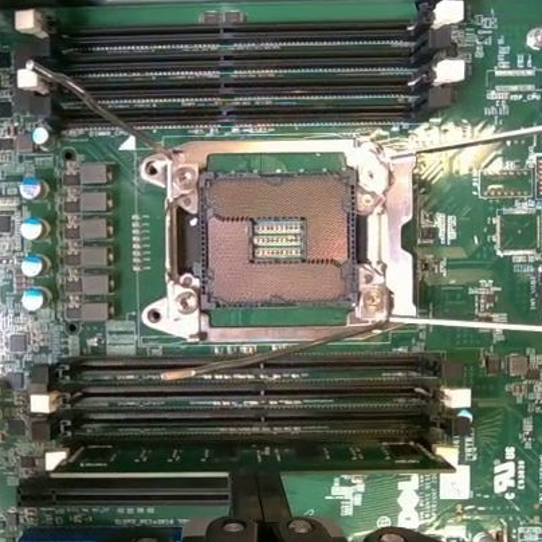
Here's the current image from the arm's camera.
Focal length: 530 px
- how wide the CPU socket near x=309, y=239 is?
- About 86 mm.
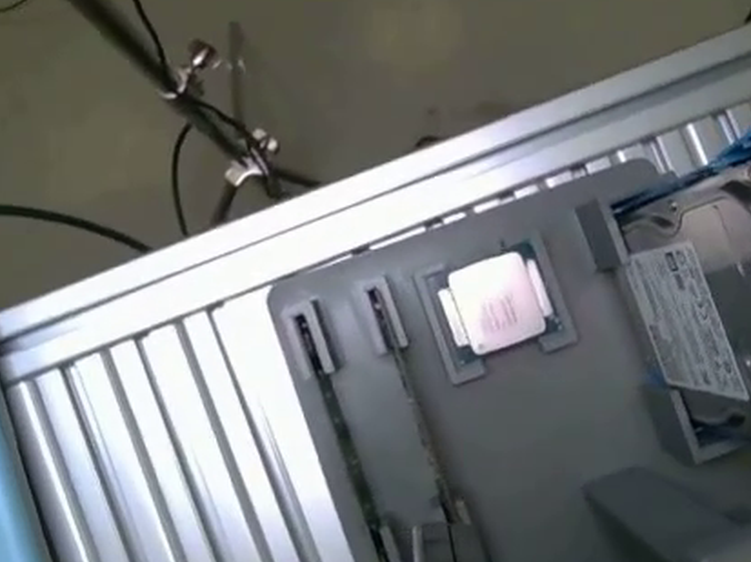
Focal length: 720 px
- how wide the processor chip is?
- About 48 mm.
